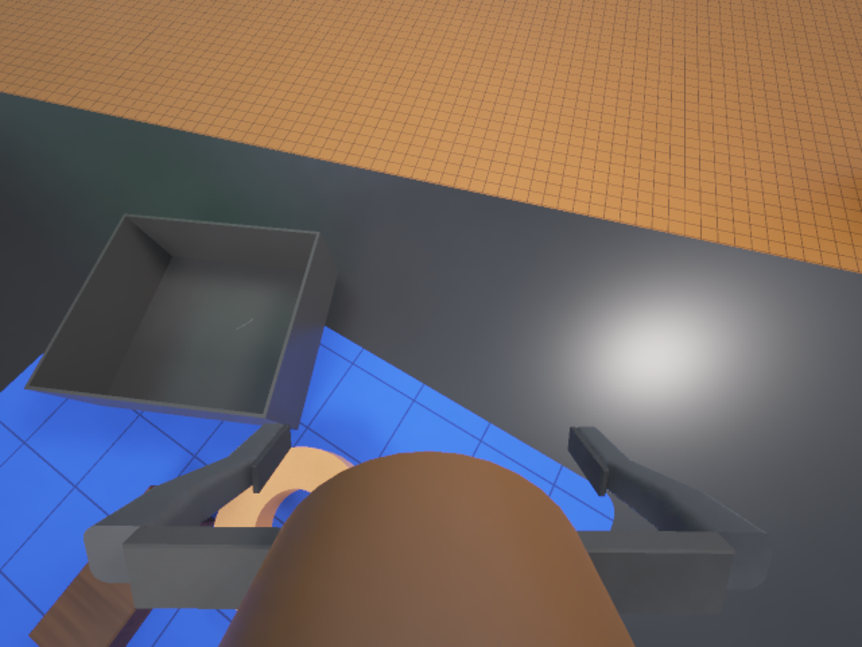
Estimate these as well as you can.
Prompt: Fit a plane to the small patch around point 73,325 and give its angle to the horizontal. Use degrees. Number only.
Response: 89

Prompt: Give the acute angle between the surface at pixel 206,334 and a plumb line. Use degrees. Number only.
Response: 90

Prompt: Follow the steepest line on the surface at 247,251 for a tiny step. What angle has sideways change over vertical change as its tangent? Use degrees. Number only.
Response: 0

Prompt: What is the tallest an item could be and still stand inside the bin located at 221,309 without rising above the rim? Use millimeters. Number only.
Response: 39

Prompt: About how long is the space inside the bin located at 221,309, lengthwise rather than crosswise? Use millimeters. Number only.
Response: 109

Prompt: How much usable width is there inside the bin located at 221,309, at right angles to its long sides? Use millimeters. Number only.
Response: 97

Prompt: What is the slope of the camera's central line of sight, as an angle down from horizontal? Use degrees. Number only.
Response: 67

